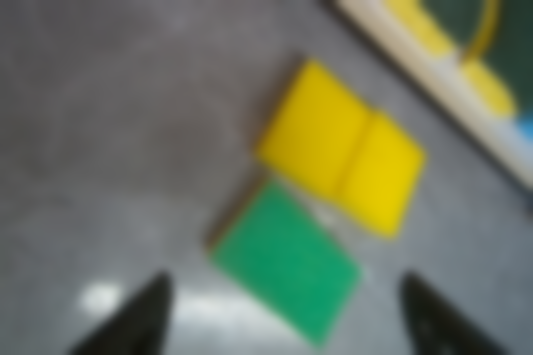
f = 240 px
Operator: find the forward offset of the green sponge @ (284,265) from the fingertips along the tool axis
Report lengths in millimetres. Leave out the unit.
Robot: 61
